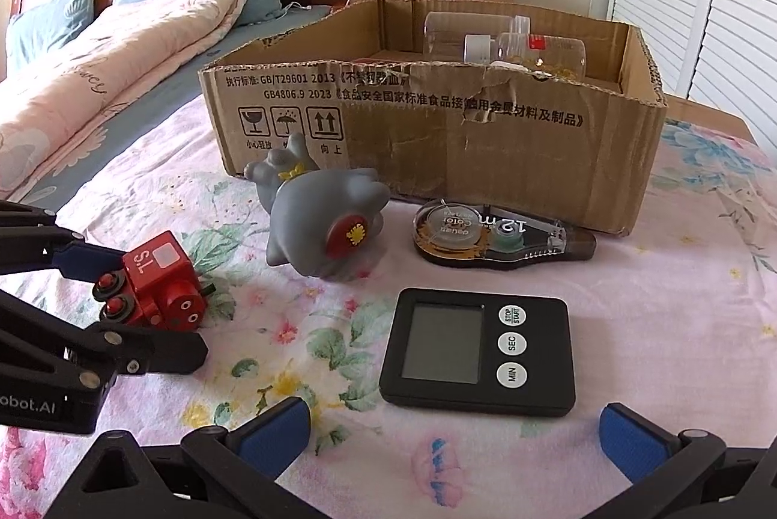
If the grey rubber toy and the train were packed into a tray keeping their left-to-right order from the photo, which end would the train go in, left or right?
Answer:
Left.
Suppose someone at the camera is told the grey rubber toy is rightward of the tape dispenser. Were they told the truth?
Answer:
No.
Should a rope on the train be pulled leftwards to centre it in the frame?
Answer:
No.
